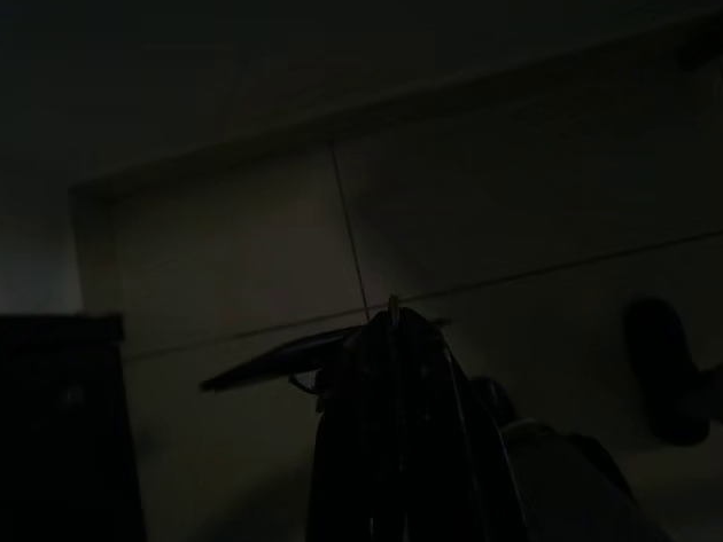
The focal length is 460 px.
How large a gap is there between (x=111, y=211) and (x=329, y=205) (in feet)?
1.245

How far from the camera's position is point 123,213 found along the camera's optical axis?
30.66 inches

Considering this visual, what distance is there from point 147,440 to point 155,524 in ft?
0.428

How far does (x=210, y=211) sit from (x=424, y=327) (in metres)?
0.723

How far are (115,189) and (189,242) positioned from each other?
0.491 feet

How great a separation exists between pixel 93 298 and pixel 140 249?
11.7 centimetres

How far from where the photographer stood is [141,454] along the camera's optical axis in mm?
712

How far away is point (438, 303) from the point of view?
0.652 m

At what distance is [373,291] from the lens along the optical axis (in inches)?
26.30

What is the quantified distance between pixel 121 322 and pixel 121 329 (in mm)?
11

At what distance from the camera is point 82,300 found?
2.172 ft

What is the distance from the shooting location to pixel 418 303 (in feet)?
2.152

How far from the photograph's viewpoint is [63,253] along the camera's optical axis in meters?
0.659

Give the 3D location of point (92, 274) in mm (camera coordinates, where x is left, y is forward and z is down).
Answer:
(408, 693, 5)

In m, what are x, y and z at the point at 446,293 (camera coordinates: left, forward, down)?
(-0.120, 0.651, 0.033)

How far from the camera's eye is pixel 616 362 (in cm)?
61.2

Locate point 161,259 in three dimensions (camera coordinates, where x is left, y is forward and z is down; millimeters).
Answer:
(331, 758, -19)

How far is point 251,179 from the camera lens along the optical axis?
2.448ft
